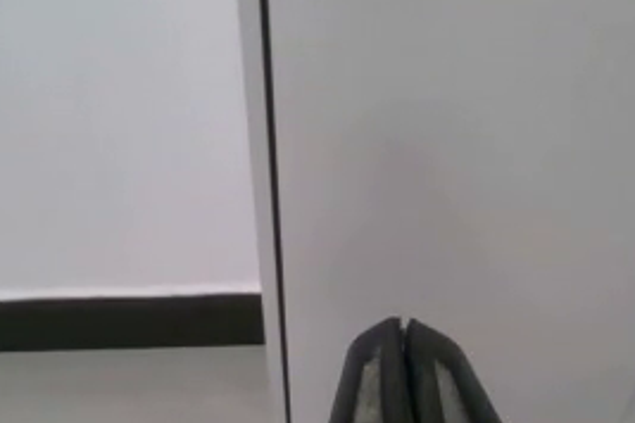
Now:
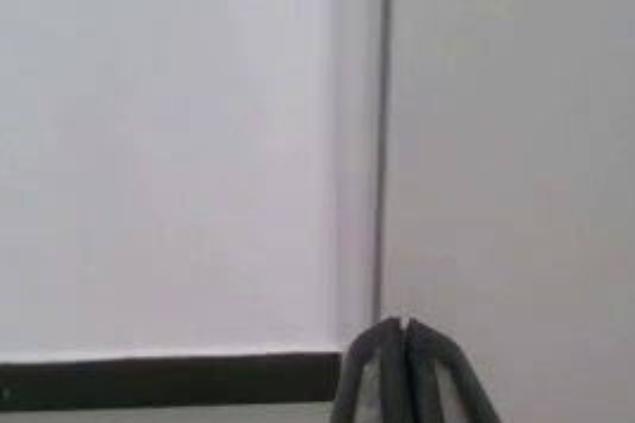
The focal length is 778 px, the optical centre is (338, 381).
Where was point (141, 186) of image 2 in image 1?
[33, 106]
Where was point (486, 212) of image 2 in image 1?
[408, 175]
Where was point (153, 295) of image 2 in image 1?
[61, 231]
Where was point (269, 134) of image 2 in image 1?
[181, 45]
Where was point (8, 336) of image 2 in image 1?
out of view
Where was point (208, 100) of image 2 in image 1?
[103, 4]
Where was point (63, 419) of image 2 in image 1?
out of view
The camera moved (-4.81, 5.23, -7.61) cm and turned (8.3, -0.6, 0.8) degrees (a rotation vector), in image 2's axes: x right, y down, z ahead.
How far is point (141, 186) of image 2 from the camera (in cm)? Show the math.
Match in image 1: (33, 106)
Lens distortion: small
Without the rotation = (33, 106) rotated by (-8.3, 0.6, -0.8) degrees = (51, 232)
Disparity in x = 51 - 141 = -90 px
Pixels from centre = 51 - 338 = -287 px
Depth = (focal length * move right - pixels from centre * move ahead) / disparity = (778 * (-4.81) - (-287) * (-7.61)) / (-90) = (-3742.18 - 2184.07) / (-90) = -5926.25 / (-90) = 65.8 cm
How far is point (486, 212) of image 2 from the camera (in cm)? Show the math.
Match in image 1: (408, 175)
Lens distortion: small
Without the rotation = (408, 175) rotated by (-8.3, 0.6, -0.8) degrees = (412, 291)
Disparity in y = 291 - 212 = 79 px
Pixels from centre = 291 - 381 = -90 px
Depth = (focal length * move down - pixels from centre * move ahead) / disparity = (778 * 5.23 - (-90) * (-7.61)) / 79 = (4068.94 - 684.9) / 79 = 3384.04 / 79 = 42.8 cm
